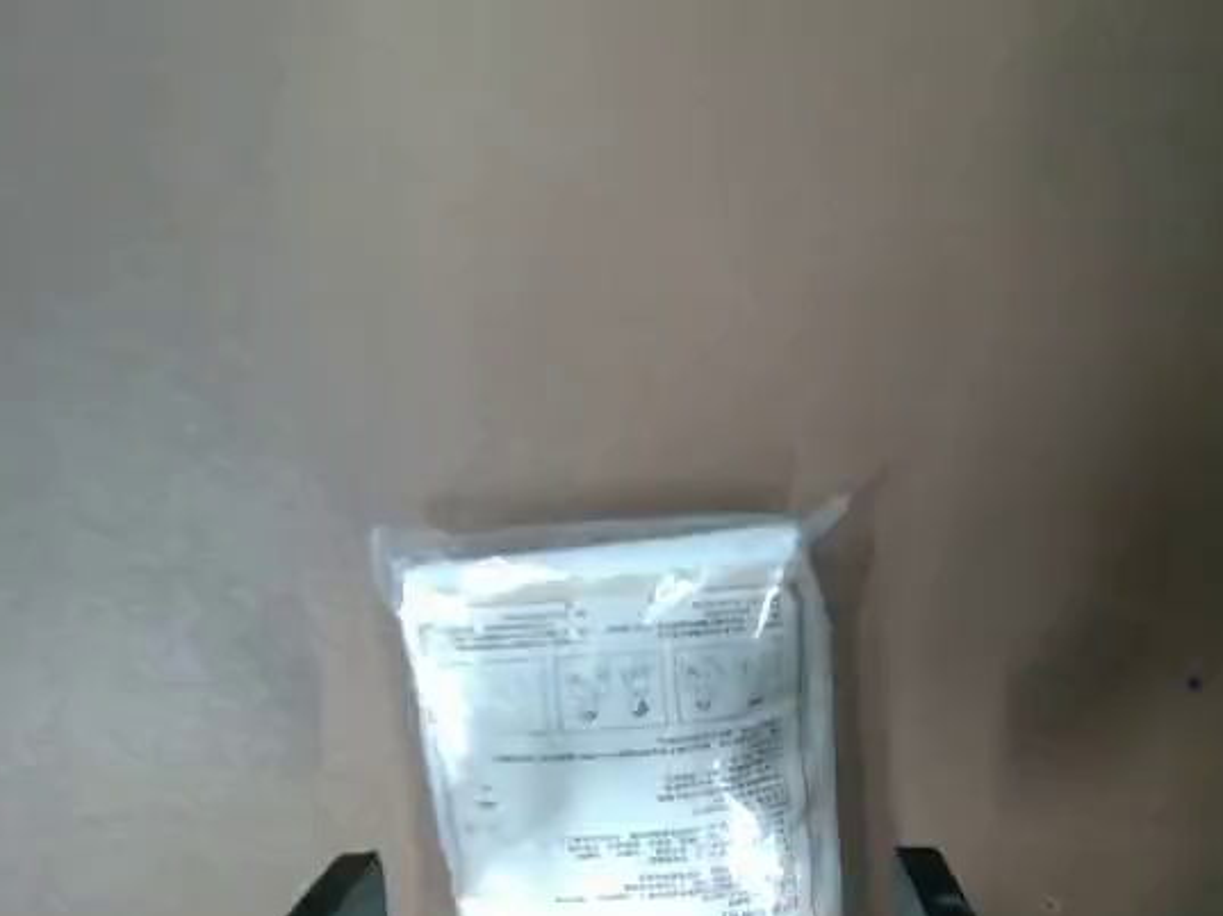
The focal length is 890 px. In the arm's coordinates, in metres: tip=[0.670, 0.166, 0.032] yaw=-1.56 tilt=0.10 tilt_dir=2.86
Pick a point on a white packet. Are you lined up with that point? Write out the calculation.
White packet: pixel (625, 682)
Where the gripper would land: (647, 853)
Error right in the picture ≈ -0.004 m
Error up in the picture ≈ 0.032 m
Picture right, in the arm's axes = (cos(yaw), sin(yaw)) = (cos(-1.56), sin(-1.56)) = (0.011, -1.000)
Picture up, in the arm's axes = (-sin(yaw), cos(yaw)) = (1.000, 0.011)
Move = error right × picture right + error up × picture up = -0.004 × (0.011, -1.000) + 0.032 × (1.000, 0.011) = (0.032, 0.004) m
Goal = tip + move = (0.670, 0.166) + (0.032, 0.004) = (0.702, 0.170) m
Length of the move = √(0.032² + 0.004²) = 0.032 m
Lined up (within 0.02 m)? 0.032 ≥ 0.02, so no
